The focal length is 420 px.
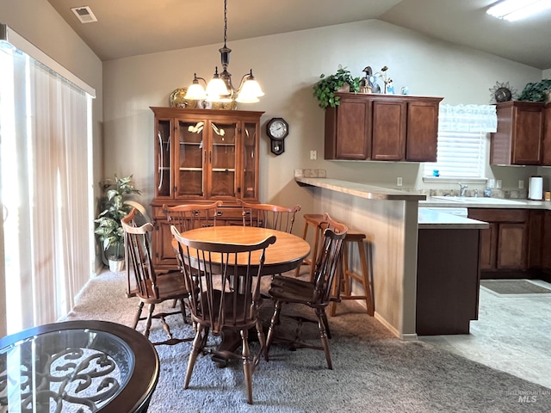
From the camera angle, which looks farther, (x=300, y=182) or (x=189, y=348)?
(x=300, y=182)

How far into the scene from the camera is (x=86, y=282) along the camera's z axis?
4.04 meters

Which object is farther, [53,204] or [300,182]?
[300,182]

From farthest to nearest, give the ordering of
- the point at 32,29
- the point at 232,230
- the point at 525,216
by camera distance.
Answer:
the point at 525,216 → the point at 232,230 → the point at 32,29

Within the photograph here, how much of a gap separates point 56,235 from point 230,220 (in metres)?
1.84

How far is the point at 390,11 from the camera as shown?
15.8ft

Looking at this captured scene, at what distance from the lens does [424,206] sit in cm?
462

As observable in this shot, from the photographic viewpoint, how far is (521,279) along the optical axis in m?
4.75

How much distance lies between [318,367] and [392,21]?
14.0ft

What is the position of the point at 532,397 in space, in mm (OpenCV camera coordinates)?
(1405, 1048, 2277)

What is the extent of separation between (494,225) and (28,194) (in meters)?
4.49

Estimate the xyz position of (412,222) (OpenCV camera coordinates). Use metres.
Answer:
(0.97, 0.11, 2.93)

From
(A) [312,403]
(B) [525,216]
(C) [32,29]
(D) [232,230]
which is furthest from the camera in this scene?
(B) [525,216]

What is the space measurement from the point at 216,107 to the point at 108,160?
140cm

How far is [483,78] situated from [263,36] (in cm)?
284

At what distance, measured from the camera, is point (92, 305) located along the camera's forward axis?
3527 millimetres

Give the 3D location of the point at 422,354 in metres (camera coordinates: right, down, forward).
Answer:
(0.97, 0.98, 2.76)

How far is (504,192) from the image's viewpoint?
545 centimetres

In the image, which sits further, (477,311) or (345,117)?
(345,117)

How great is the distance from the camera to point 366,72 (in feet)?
16.2

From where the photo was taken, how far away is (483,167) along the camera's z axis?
214 inches

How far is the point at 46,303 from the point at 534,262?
489cm

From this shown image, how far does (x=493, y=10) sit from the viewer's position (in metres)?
4.10
